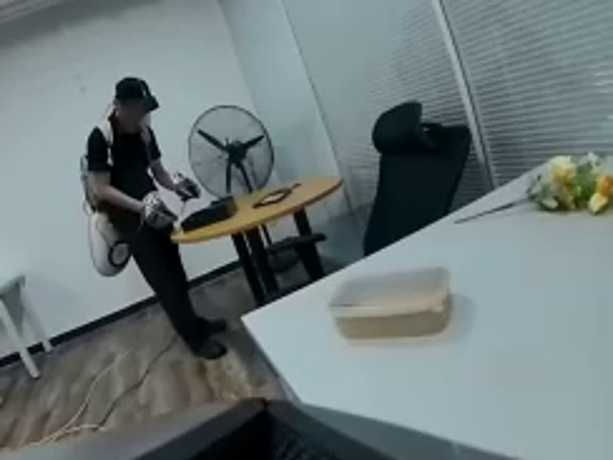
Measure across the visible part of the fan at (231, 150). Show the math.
Actual size ≈ 66.6 cm
Edge pixels: (189, 150), (272, 150)
Apparent size = 272 − 189 = 83 px
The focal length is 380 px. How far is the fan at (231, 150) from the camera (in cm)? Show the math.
Distance = focal length × actual size ÷ apparent size = 380 × 66.6 ÷ 83 = 304.9 cm
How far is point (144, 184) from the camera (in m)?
2.01
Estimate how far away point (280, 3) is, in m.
2.06
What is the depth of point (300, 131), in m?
2.50
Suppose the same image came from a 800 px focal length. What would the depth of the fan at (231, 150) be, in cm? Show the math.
Distance = focal length × actual size ÷ apparent size = 800 × 66.6 ÷ 83 = 641.9 cm
